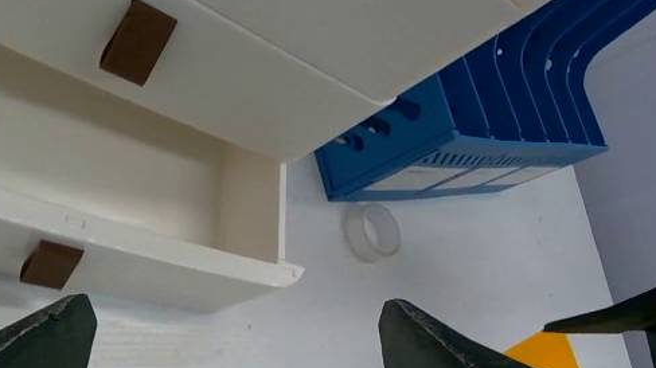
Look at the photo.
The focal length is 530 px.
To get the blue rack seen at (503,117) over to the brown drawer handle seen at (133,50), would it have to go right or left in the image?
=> left
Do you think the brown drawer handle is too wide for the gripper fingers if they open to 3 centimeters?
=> no
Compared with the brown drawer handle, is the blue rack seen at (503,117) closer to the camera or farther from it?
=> farther
